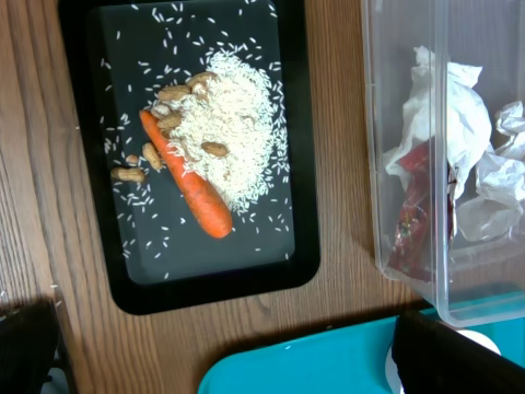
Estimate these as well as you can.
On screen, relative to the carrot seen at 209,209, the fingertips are lower.
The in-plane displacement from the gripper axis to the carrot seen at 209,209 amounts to 1.5 cm to the left and 7.4 cm down.
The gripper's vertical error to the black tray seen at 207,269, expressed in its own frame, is 14.3 cm down.
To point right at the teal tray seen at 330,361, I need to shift 11.6 cm to the right and 26.2 cm down.
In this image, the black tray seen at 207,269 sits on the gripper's left.
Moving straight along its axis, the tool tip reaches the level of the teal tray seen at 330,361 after 20.1 cm.
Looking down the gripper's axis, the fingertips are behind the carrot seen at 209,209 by 20.5 cm.
